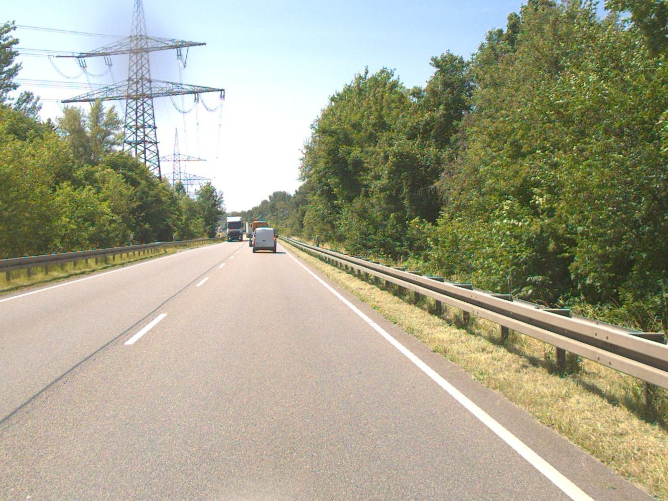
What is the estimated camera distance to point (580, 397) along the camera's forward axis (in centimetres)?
750

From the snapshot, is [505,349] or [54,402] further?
[505,349]

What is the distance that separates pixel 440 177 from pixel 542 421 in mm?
28668

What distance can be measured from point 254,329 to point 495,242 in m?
7.59

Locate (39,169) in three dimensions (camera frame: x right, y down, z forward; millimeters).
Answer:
(-13727, -3591, 36615)

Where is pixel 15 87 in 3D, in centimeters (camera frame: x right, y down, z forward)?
(-2369, -1151, 5817)

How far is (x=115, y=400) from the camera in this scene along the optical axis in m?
7.20

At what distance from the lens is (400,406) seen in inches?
285

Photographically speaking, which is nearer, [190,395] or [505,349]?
[190,395]

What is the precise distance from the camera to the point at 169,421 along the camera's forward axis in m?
6.43

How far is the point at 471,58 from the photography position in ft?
121

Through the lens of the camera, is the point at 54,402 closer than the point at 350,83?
Yes

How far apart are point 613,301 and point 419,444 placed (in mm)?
12140

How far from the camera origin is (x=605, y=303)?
1725 centimetres

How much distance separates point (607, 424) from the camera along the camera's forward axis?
6449 mm

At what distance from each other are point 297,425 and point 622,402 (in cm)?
278

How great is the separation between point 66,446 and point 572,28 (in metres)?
13.8

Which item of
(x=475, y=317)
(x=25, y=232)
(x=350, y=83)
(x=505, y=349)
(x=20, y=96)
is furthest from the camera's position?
(x=350, y=83)

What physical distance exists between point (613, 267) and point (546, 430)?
968 cm

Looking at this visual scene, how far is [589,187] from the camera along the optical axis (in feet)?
45.6

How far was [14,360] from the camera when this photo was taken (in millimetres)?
9332

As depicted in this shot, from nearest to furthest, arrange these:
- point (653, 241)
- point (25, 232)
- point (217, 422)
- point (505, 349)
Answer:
1. point (217, 422)
2. point (505, 349)
3. point (653, 241)
4. point (25, 232)

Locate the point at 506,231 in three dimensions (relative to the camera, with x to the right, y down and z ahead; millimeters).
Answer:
(3903, -418, 18495)
